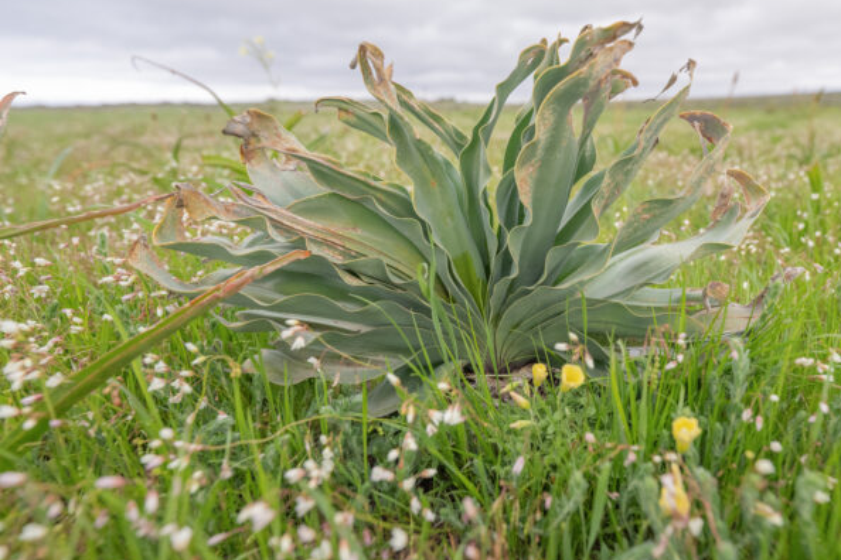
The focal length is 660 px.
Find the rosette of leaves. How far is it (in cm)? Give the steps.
Pixel: (465, 231)
Opposite edges: (136, 265), (765, 191)
Span in pixels = √((765 - 136)² + (265 - 191)²) = 633 px
True span ≈ 52.0 cm
Depth = focal length · true span / span in pixels = 660 · 52.0 / 633 = 54.2 cm
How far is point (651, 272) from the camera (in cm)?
55.3
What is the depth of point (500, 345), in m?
0.565
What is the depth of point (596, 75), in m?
0.464
